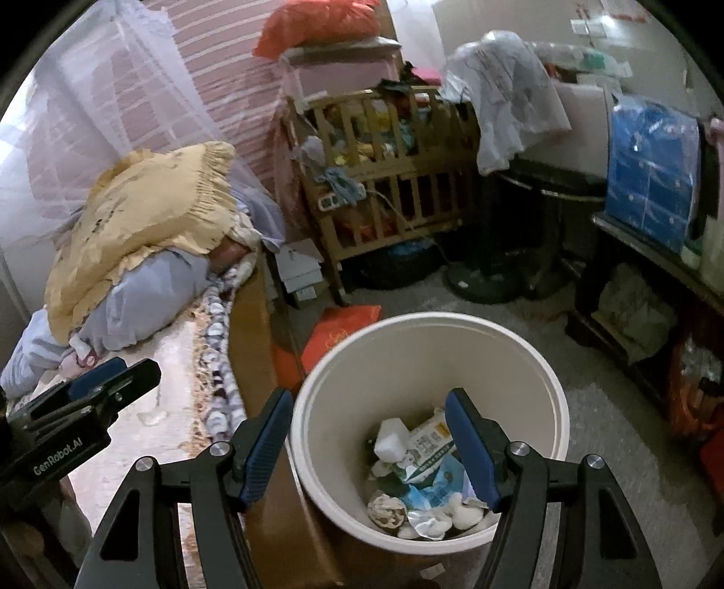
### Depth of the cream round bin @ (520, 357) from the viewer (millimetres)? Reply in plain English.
The cream round bin @ (520, 357) sits 275mm from the camera.

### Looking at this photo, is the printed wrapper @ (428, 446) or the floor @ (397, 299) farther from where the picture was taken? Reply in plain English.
For the printed wrapper @ (428, 446) versus the floor @ (397, 299), the deeper object is the floor.

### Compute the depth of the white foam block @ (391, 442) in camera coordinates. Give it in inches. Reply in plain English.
In this image, the depth of the white foam block @ (391, 442) is roughly 13.8in.

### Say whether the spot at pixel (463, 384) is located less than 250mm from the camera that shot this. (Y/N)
N.

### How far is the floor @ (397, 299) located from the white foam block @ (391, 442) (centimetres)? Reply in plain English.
Taking depth into account, the floor @ (397, 299) and the white foam block @ (391, 442) are 83.5cm apart.

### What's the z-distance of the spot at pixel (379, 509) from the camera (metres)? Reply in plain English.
The range from the camera to the spot at pixel (379, 509) is 0.306m.

